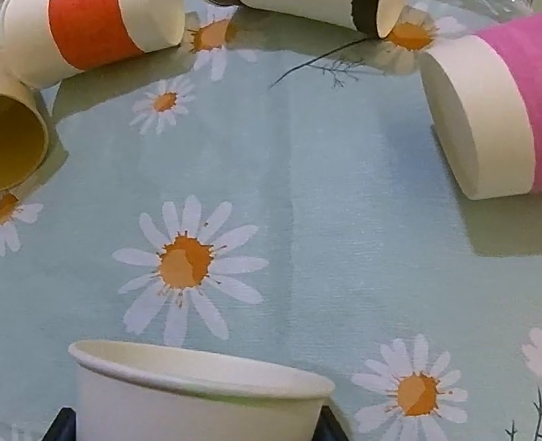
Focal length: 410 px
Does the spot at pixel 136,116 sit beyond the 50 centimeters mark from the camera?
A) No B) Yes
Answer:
A)
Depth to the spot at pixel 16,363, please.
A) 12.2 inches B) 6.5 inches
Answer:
B)
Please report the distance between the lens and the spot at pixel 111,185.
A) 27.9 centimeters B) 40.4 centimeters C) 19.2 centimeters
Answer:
C)
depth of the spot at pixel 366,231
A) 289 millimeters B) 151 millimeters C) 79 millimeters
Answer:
B)
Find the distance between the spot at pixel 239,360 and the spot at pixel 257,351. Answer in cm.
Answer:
1.0 centimeters
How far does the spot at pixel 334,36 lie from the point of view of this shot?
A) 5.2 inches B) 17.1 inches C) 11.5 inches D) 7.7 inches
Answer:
D)
